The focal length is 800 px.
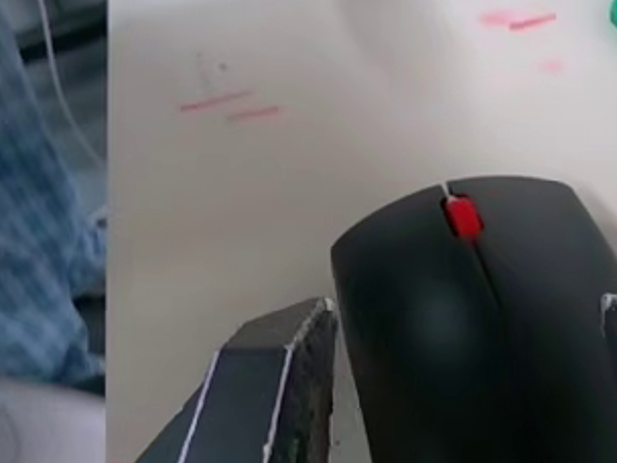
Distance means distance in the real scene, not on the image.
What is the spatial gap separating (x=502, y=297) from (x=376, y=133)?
0.264 feet

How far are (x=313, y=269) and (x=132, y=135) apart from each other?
80 mm

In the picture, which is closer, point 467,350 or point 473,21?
point 467,350

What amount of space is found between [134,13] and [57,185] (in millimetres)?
570

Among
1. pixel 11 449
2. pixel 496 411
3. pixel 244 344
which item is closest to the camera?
pixel 244 344

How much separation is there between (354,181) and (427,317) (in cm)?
6.5

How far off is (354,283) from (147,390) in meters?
0.05

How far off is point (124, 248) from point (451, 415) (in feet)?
0.35

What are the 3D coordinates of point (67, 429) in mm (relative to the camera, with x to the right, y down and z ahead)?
(-108, 90, 370)

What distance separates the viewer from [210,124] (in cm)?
23.5

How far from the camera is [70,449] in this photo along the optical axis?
36.4cm

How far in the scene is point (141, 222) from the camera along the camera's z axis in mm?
214

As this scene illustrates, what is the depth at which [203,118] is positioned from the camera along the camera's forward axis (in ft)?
0.78

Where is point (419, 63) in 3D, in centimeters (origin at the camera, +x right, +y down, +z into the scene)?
(3.3, -4.9, 23.4)

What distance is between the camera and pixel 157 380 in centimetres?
17.9

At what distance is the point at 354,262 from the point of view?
16.2cm

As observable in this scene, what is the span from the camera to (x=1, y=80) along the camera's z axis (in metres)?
0.75

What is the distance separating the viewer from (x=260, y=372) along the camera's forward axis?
72mm

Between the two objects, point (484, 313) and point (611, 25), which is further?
point (611, 25)

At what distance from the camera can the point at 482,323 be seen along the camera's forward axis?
0.477 feet

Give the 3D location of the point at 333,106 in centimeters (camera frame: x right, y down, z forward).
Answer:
(0.8, -3.5, 22.9)

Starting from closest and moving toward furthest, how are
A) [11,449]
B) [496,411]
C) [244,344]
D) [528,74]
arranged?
1. [244,344]
2. [496,411]
3. [528,74]
4. [11,449]

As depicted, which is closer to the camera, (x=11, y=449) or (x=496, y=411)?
(x=496, y=411)
